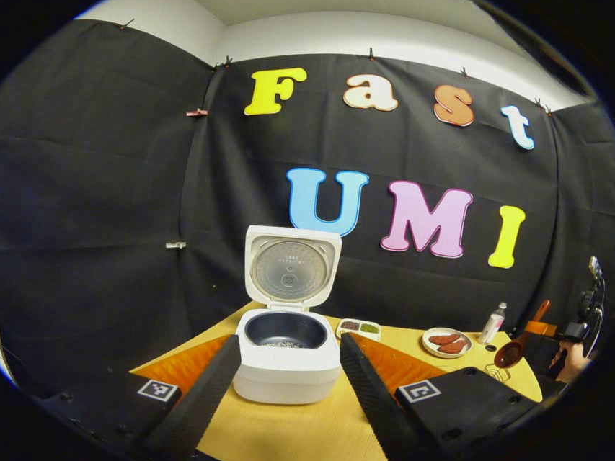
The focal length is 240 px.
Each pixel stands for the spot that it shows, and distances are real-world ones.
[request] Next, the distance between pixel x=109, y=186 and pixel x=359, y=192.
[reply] around 954 mm
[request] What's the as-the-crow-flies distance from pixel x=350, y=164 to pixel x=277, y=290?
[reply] around 598 mm
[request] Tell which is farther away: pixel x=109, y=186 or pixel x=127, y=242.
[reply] pixel x=127, y=242
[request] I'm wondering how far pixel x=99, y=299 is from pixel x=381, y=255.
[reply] around 1122 mm
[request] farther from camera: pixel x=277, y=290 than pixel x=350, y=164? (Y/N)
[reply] N
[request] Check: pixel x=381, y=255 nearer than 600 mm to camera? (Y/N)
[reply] N
